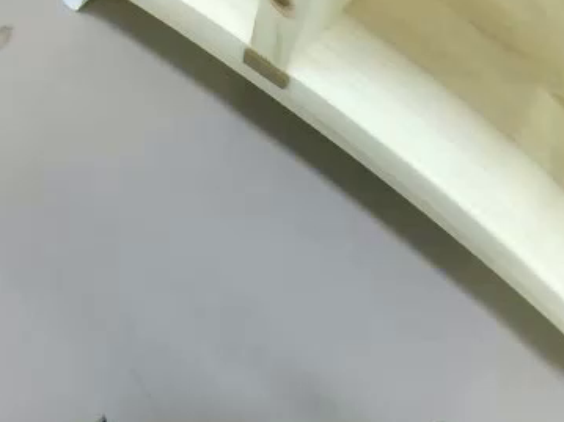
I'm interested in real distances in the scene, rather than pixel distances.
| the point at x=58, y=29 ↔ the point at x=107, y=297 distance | 15 centimeters |
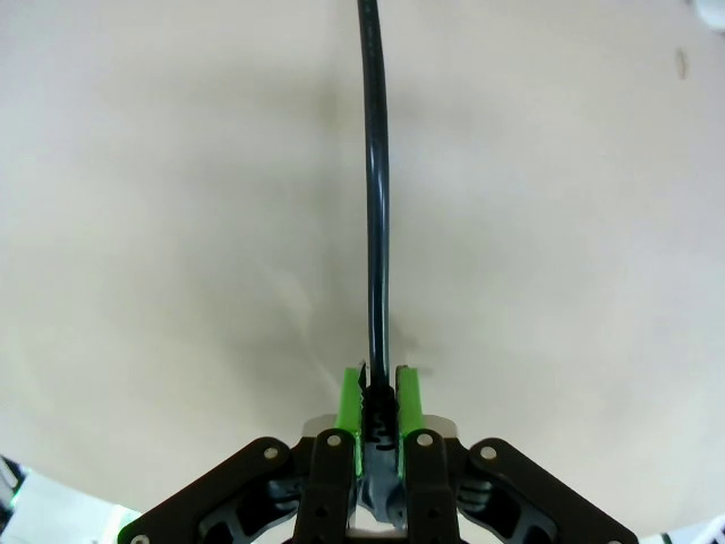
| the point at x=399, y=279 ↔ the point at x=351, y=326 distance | 3 centimeters |
